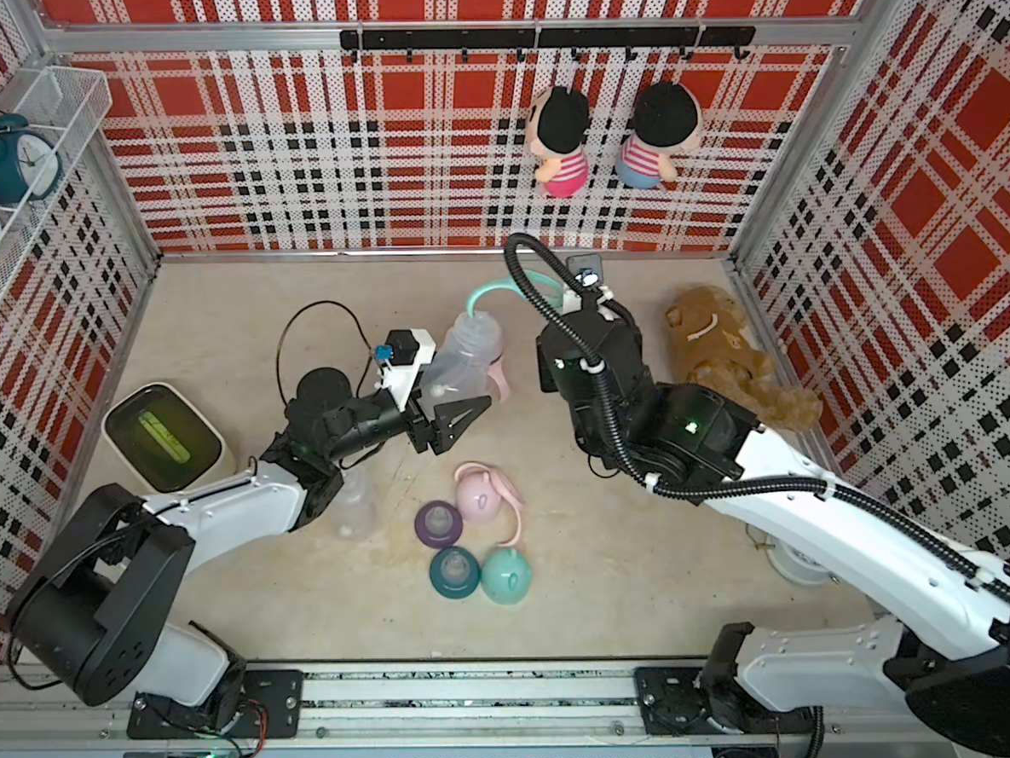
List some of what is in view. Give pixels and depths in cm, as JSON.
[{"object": "doll with pink pants", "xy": [560, 117], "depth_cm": 95.2}, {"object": "white green sterilizer box", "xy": [168, 445], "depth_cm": 91.8}, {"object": "pink handle ring", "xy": [508, 487], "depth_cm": 92.0}, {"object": "mint green bottle cap", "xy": [505, 575], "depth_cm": 81.0}, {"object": "pink pig cap", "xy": [477, 495], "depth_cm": 87.4}, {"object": "purple nipple ring", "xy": [437, 523], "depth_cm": 87.9}]
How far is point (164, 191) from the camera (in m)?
1.166
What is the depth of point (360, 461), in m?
0.755
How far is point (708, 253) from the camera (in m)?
1.269
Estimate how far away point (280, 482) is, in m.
0.624
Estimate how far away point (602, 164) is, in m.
1.151
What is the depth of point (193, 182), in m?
1.152
